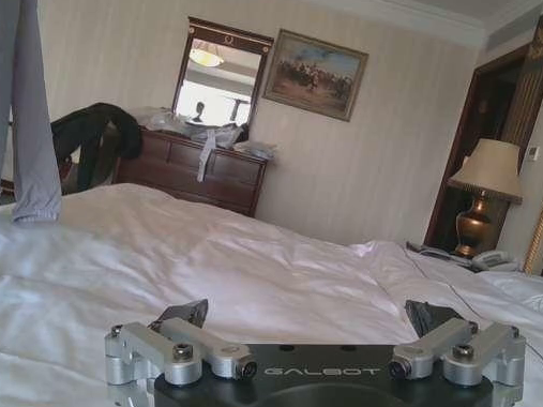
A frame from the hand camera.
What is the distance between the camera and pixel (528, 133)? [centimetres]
259.2
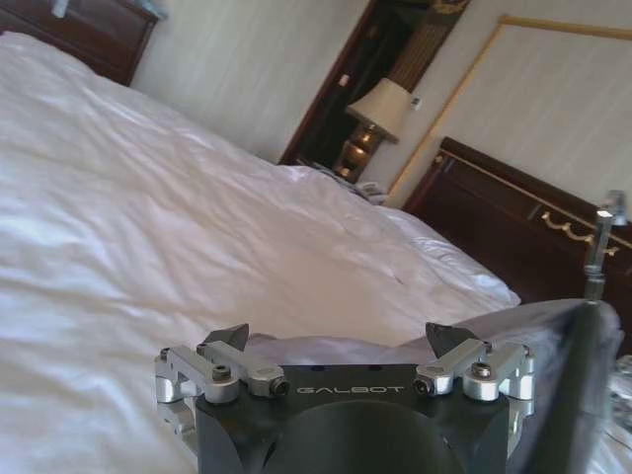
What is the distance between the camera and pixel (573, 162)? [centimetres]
193.2
